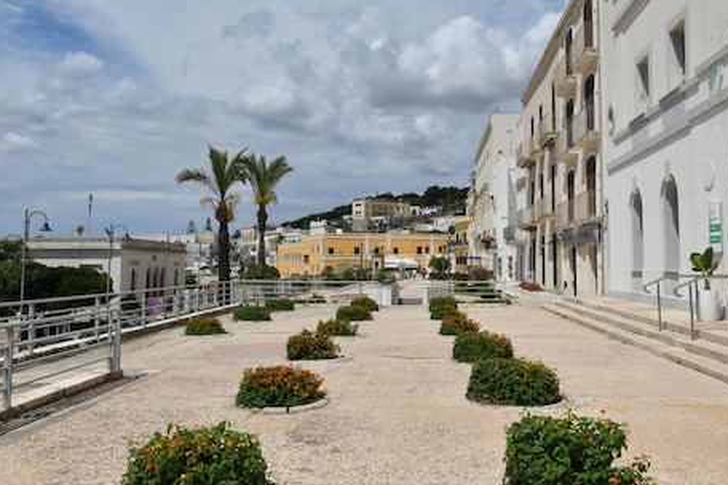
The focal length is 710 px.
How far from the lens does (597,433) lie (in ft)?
15.6

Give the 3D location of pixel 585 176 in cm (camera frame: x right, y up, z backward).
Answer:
(940, 281, -2964)

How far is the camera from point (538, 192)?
3999cm

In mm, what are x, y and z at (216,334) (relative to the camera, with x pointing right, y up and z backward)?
(-3788, -2354, -18500)

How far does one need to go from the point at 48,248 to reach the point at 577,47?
4358 cm

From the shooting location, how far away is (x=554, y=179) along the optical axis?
118 ft

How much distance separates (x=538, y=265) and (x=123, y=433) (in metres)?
35.6

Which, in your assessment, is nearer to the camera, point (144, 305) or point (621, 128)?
point (144, 305)

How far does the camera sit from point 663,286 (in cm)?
1886

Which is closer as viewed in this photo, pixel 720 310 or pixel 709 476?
pixel 709 476

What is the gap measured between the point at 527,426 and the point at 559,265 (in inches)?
1241

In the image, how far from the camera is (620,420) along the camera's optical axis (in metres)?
7.49

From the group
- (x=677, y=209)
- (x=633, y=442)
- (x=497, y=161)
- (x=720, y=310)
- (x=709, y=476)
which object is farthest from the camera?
(x=497, y=161)

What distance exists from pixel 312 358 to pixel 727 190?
894 cm

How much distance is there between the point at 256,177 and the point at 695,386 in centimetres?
3418

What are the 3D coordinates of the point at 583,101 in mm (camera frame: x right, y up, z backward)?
(9335, 6004, -29558)

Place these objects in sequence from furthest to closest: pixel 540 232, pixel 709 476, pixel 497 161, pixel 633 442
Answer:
pixel 497 161, pixel 540 232, pixel 633 442, pixel 709 476

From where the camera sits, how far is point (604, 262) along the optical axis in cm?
2582

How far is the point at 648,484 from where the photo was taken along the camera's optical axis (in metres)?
4.83

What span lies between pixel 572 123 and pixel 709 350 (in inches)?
826

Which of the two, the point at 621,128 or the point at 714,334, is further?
the point at 621,128

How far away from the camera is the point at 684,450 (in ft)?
20.4

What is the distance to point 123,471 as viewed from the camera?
235 inches
